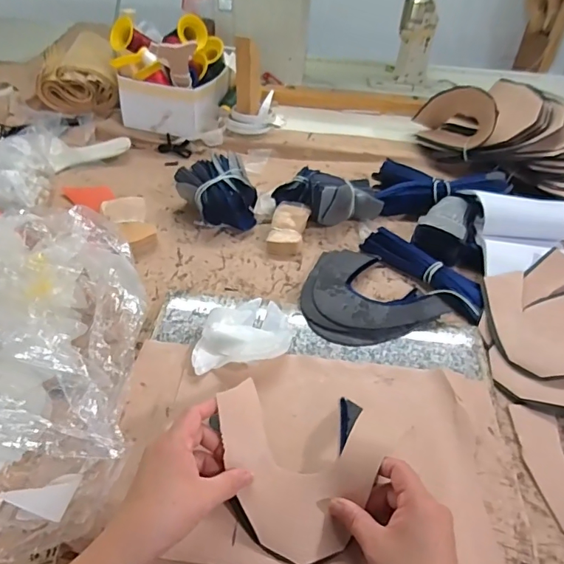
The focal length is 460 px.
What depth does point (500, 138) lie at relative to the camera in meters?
0.771

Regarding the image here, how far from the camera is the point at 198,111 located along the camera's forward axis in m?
0.844

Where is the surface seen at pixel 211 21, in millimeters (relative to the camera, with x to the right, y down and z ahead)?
(-151, -561, 987)

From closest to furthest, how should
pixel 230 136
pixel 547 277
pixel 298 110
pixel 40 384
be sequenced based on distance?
1. pixel 40 384
2. pixel 547 277
3. pixel 230 136
4. pixel 298 110

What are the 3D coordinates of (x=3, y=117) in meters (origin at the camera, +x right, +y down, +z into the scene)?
(-0.537, -0.316, 0.885)

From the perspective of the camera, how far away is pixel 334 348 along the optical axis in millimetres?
542

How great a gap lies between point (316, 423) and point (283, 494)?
0.085 meters

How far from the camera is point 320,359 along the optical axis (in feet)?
1.738

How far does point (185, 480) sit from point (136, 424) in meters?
0.122

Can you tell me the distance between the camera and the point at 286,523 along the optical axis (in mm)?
392

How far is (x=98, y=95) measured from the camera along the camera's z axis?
2.984 feet

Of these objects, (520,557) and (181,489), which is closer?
(181,489)

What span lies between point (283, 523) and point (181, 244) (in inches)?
16.84

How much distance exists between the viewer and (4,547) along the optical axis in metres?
0.390

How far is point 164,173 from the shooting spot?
32.61 inches

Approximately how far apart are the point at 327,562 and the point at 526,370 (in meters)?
0.323

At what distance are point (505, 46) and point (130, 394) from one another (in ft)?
7.957

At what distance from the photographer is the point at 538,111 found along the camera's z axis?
0.764 m

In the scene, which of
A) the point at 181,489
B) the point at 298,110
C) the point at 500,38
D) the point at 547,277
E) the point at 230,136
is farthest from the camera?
the point at 500,38

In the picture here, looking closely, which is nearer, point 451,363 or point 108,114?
point 451,363

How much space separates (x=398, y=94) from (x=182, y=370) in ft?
2.701

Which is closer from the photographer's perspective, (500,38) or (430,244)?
(430,244)

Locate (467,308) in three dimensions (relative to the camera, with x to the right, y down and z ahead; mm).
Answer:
(248, 36, 613)
